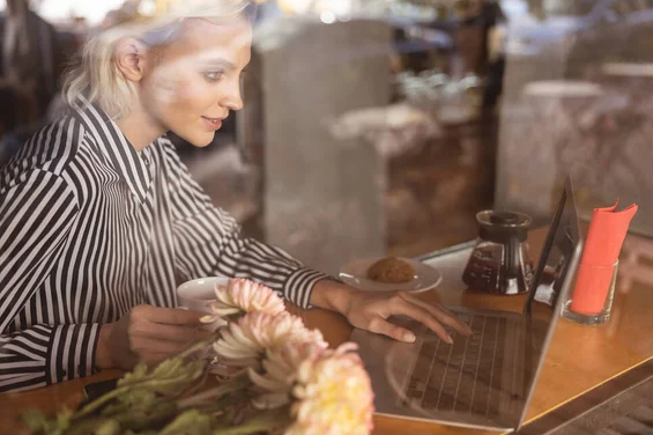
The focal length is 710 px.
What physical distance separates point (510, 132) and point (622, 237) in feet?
7.41

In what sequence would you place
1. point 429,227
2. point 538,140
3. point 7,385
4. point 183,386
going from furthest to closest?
point 429,227
point 538,140
point 7,385
point 183,386

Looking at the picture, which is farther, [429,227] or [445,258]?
[429,227]

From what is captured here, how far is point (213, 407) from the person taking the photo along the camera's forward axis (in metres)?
0.74

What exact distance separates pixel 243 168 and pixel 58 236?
197 centimetres

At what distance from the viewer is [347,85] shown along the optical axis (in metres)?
3.55

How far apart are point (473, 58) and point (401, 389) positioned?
3.44 m

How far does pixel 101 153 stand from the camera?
44.0 inches

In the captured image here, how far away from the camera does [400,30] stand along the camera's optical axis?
12.3 ft

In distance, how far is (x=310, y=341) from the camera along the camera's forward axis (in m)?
0.73

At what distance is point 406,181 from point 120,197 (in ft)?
9.48

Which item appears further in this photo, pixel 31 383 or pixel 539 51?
pixel 539 51

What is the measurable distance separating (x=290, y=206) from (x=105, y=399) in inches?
108

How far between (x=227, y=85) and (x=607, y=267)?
0.73 metres

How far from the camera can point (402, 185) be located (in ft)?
13.0

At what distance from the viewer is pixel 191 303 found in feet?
3.46

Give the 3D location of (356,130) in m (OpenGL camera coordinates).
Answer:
(0.16, 0.45, -3.66)

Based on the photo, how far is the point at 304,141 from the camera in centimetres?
345

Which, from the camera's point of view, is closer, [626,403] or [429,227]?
[626,403]

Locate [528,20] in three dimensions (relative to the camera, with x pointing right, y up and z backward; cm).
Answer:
(102, 99, -357)

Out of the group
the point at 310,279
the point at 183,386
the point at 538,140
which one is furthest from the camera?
the point at 538,140

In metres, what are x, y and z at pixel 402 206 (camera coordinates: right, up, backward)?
(0.43, 0.06, -3.95)

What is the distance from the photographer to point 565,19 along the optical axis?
334cm
